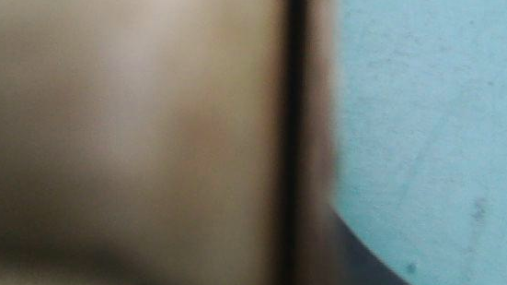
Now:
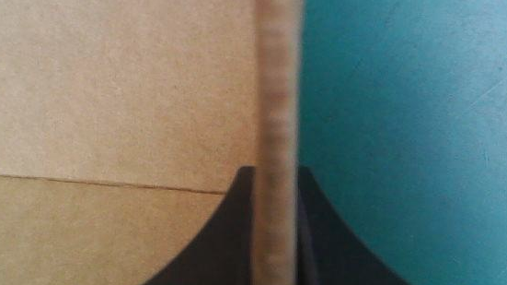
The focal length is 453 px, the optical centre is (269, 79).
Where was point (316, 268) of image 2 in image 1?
on the gripper
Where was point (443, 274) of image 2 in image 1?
out of view
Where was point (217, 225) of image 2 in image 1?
on the gripper
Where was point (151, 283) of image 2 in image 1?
on the gripper
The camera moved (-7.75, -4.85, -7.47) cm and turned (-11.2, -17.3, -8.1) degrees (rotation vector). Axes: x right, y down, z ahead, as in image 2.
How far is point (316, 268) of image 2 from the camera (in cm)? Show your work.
Match in image 1: it moves with the camera, so can't triangulate
Depth by eye ≈ 7.5 cm
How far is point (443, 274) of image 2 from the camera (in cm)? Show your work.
Match in image 1: out of view, so can't triangulate
Depth by eye ≈ 28.1 cm
